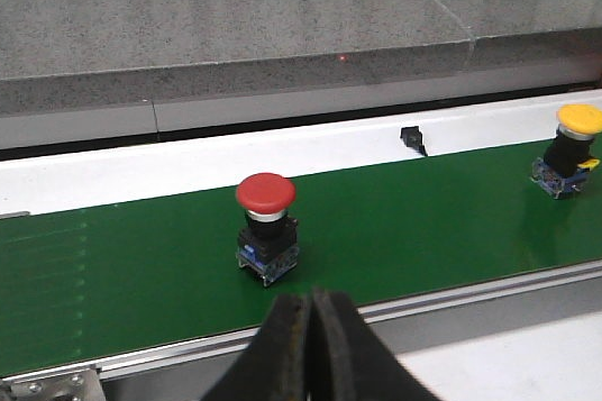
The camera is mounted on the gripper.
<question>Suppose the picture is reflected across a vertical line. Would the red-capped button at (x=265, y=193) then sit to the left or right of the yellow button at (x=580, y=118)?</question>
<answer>right</answer>
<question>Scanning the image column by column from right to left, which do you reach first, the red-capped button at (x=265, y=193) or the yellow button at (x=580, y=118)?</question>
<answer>the yellow button</answer>
